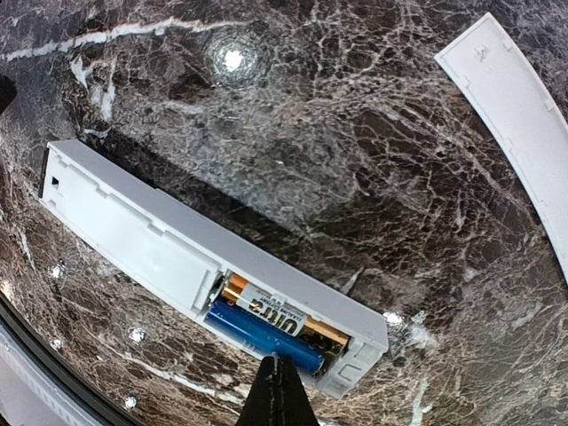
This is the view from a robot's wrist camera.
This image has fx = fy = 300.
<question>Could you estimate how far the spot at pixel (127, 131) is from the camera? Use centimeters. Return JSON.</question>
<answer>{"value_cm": 11.4}</answer>
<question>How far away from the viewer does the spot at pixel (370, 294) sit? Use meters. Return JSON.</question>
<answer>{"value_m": 0.104}</answer>
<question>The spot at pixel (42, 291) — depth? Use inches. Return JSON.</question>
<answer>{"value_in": 6.4}</answer>
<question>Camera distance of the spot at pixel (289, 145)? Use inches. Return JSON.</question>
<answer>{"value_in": 3.9}</answer>
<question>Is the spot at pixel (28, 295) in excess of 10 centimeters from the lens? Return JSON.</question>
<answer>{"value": true}</answer>
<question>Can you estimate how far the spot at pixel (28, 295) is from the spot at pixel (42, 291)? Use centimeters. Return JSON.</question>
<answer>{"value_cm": 2.6}</answer>
